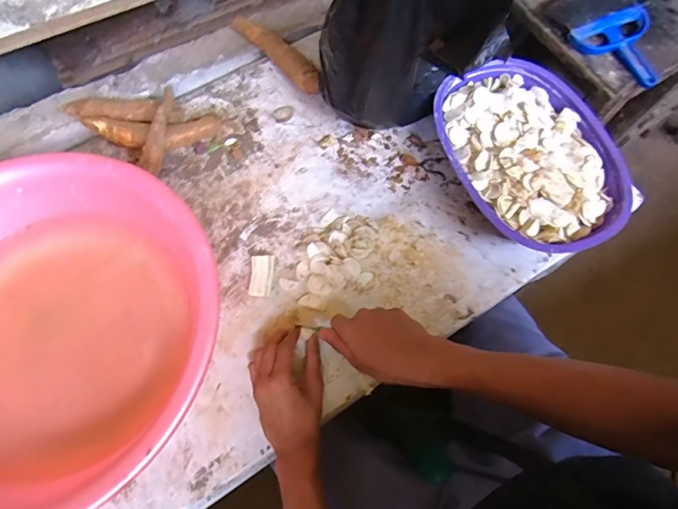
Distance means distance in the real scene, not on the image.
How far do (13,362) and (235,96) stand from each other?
19.46 inches

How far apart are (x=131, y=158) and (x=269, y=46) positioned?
0.936ft

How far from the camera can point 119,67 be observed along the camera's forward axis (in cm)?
146.7

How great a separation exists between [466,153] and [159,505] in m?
0.587

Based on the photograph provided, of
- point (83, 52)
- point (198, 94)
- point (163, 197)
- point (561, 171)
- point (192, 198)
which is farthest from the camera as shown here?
point (83, 52)

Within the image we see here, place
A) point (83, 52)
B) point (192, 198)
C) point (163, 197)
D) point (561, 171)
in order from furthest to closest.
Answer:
1. point (83, 52)
2. point (192, 198)
3. point (561, 171)
4. point (163, 197)

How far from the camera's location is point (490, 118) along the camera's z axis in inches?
23.62

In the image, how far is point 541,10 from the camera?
72.9 cm

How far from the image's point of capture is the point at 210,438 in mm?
511

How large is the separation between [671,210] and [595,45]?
95.8 cm

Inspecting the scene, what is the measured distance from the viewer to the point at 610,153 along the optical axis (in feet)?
1.905

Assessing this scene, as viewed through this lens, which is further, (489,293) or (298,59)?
(298,59)

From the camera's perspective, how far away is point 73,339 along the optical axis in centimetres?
55.3

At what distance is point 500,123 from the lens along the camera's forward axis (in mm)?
595

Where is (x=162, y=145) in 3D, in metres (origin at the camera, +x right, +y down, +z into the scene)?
(-0.263, -0.163, 0.628)

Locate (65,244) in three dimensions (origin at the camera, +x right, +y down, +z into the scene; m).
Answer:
(-0.375, -0.013, 0.575)

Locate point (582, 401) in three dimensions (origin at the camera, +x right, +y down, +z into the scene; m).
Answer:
(0.211, 0.127, 0.366)

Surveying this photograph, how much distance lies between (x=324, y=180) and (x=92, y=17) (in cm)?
49.5

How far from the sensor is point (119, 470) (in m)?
0.429

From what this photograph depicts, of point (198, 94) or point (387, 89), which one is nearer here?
point (387, 89)

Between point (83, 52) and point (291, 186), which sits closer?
point (291, 186)

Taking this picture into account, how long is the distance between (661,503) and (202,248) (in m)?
0.516

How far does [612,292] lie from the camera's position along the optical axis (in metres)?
1.292
